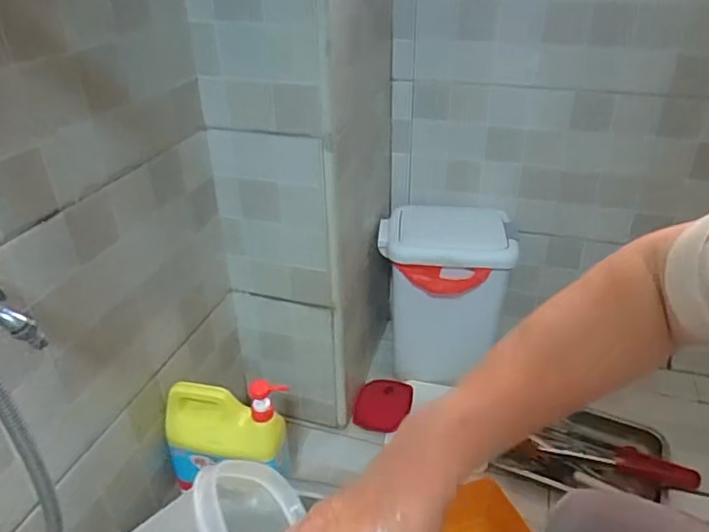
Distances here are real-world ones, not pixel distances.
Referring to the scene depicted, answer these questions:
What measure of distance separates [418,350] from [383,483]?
862 mm

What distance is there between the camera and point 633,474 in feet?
3.106

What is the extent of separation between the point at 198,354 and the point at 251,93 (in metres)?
0.422

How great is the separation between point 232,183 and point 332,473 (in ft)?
1.802

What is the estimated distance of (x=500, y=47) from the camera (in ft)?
3.372

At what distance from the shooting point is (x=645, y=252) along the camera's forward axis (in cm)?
35.7

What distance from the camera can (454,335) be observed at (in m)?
1.166

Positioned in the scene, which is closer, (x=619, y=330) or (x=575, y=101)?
(x=619, y=330)

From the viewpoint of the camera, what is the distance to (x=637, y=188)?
41.58 inches

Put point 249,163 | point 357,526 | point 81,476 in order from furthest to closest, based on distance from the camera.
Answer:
point 249,163 → point 81,476 → point 357,526

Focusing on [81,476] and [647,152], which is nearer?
[81,476]

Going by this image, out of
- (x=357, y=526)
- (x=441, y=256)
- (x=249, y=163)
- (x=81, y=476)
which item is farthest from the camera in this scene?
(x=441, y=256)

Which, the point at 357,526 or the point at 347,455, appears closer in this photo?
the point at 357,526

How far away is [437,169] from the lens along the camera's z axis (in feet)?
3.717

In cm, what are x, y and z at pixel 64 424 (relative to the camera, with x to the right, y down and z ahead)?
(-34.7, 19.0, 67.4)

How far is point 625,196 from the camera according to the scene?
3.514 feet

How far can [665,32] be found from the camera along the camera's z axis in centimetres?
94.0

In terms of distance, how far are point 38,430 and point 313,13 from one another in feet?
2.053

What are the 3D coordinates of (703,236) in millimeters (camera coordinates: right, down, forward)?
(212, -18, 332)

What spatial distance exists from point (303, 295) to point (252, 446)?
262 mm

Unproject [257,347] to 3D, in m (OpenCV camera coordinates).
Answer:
(-0.181, 0.152, 1.045)

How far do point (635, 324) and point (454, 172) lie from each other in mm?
824

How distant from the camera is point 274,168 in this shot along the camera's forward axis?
845mm
